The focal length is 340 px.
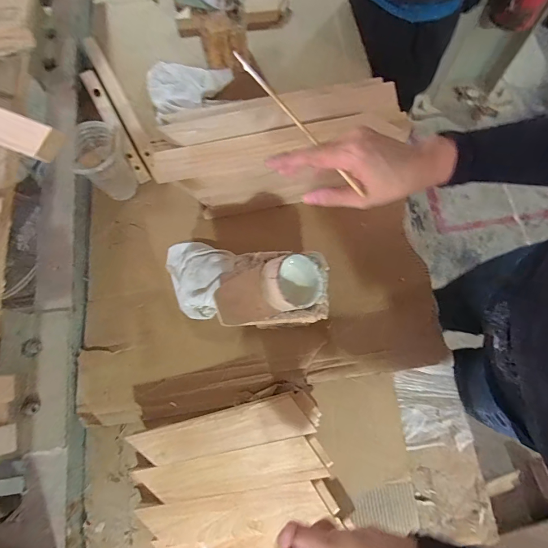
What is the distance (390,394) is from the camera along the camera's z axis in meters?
0.63

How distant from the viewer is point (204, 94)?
0.80 meters

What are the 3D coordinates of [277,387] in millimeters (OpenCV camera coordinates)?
(7, 209, 618)

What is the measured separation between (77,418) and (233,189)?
1.663ft

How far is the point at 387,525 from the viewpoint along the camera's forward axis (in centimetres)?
56.1

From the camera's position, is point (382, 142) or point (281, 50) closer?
point (382, 142)

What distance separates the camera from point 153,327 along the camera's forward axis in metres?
0.66

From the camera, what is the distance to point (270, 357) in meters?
0.64

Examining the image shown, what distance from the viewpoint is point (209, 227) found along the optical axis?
0.73 meters

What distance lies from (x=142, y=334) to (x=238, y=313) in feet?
0.95

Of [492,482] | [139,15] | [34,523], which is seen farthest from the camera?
[492,482]

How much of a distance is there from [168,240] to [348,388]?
0.48 m

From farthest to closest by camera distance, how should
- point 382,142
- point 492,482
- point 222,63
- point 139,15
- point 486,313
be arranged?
point 492,482
point 139,15
point 222,63
point 486,313
point 382,142

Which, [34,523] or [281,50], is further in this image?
[281,50]

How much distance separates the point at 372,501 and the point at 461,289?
447 millimetres

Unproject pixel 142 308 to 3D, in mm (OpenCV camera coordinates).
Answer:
(-260, 69, 665)

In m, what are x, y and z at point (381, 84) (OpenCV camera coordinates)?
(0.195, -0.346, 0.612)

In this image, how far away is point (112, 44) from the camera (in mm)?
895

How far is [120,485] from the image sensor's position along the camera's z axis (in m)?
0.59

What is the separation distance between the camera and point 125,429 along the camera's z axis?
61.5cm

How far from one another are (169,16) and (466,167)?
938 millimetres

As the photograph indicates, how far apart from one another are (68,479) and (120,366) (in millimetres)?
194

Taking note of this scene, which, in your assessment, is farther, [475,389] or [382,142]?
[475,389]
